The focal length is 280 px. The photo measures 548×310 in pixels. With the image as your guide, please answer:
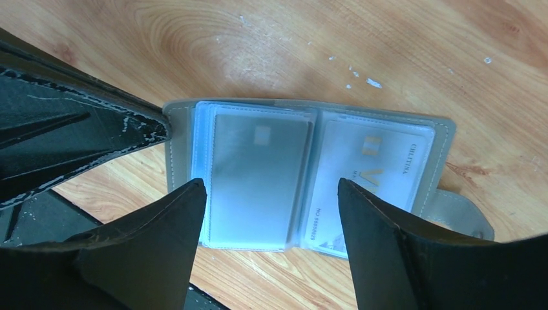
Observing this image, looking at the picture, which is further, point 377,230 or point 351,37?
point 351,37

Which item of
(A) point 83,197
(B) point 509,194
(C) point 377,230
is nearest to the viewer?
(C) point 377,230

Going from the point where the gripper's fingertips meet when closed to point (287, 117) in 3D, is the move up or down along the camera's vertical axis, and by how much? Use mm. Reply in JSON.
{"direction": "up", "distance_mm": 37}

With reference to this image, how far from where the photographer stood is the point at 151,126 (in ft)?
0.429

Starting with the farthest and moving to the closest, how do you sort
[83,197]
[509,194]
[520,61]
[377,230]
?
[83,197] > [509,194] > [520,61] > [377,230]

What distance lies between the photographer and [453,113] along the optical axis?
147 mm

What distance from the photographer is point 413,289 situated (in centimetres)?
6.9

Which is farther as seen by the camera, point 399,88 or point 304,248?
point 304,248

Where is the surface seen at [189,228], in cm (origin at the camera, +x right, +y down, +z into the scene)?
(-3.6, 3.3, 12.0)

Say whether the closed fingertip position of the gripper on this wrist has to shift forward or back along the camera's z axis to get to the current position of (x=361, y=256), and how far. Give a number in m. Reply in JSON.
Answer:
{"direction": "back", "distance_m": 0.041}

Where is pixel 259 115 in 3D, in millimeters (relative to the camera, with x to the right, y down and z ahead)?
(-6, -20, 144)

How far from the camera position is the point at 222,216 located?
16.8 cm

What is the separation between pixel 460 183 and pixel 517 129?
0.039 meters

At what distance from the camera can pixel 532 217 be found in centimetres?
15.7

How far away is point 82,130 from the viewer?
0.384 ft

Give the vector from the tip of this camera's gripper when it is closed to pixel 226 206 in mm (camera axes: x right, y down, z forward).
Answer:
(-21, 14, 16)

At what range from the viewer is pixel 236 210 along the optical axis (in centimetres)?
16.7

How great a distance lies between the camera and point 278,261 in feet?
0.679

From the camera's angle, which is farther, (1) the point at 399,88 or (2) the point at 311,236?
(2) the point at 311,236

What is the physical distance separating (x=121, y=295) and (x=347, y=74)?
0.139 m

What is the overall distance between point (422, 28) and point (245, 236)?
15.1 cm

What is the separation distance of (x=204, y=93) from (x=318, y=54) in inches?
2.88

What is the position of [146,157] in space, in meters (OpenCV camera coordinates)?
(-0.090, 0.003, 0.199)

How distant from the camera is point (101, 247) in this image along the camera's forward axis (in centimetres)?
6.1

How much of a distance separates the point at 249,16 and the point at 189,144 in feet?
0.256

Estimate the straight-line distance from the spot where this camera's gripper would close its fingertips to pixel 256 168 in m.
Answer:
0.012
